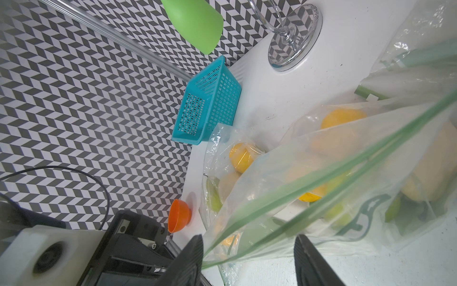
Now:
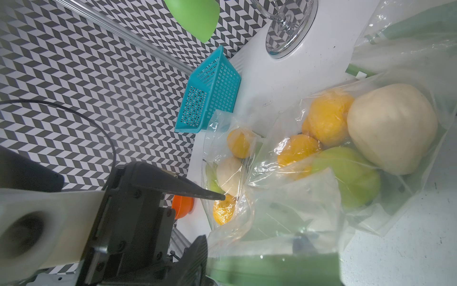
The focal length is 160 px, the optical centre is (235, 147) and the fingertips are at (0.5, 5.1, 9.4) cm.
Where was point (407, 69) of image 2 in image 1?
[421, 96]
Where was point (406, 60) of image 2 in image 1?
[421, 87]
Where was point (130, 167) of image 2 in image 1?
[129, 212]
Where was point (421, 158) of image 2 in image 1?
[447, 185]
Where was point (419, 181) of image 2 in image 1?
[441, 207]
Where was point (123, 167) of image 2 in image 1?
[123, 212]
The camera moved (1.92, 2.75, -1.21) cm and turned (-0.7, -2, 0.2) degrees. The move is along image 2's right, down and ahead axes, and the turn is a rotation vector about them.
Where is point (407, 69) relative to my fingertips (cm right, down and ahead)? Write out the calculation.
Match in image 1: (421, 96)
Lens distortion: small
Without the rotation = (421, 96) rotated by (0.7, 2, -0.2) degrees = (435, 91)
Shift in x = 435 - 407 = 28 px
Pixels from centre = 435 - 235 = 200 px
Depth = (focal length * move right - pixels from centre * move ahead) / shift = (160 * 1.92 - 200 * (-1.21)) / 28 = (307.2 - (-242)) / 28 = 549.2 / 28 = 19.6 cm
Right of the camera ≈ 21.0 cm
Down from the camera ≈ -8.9 cm
From the fingertips = (right, down, depth) - fingertips = (21.0, -8.9, 19.6) - (0.5, 5.1, 9.4) = (20.5, -14.0, 10.2) cm
Is that point where the fingertips would close? no
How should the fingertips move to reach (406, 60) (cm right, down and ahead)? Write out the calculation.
Match in image 1: (421, 87)
Lens distortion: small
Without the rotation = (421, 87) rotated by (0.7, 2, -0.2) degrees = (435, 81)
Shift in x = 435 - 406 = 29 px
Pixels from centre = 435 - 235 = 200 px
Depth = (focal length * move right - pixels from centre * move ahead) / shift = (160 * 1.92 - 200 * (-1.21)) / 29 = (307.2 - (-242)) / 29 = 549.2 / 29 = 18.9 cm
Right of the camera ≈ 20.2 cm
Down from the camera ≈ -9.6 cm
From the fingertips = (right, down, depth) - fingertips = (20.2, -9.6, 18.9) - (0.5, 5.1, 9.4) = (19.7, -14.7, 9.5) cm
Is that point where the fingertips would close? no
